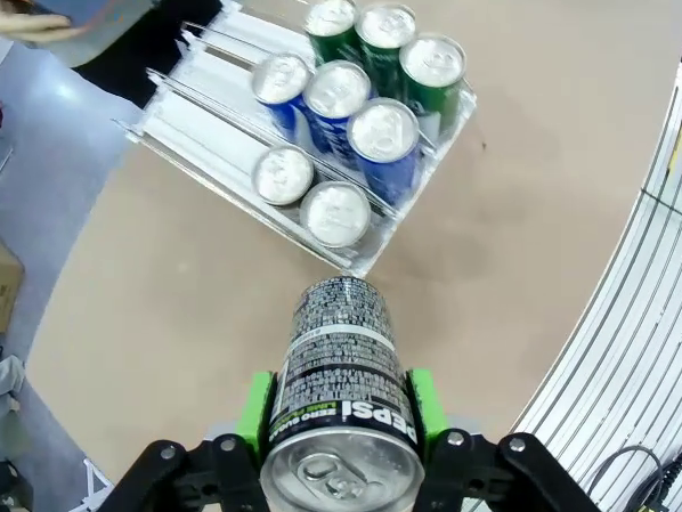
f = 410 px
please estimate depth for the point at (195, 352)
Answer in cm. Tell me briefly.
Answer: The point at (195, 352) is at a depth of 45.2 cm.
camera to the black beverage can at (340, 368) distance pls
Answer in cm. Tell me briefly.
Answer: The camera is separated from the black beverage can at (340, 368) by 12.5 cm.
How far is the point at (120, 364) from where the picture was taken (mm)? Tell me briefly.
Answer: In camera coordinates, the point at (120, 364) has a depth of 469 mm.
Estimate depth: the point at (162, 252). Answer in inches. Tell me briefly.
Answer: From the lens, the point at (162, 252) is about 18.7 in away.
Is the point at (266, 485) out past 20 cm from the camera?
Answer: No
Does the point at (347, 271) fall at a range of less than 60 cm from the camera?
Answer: Yes
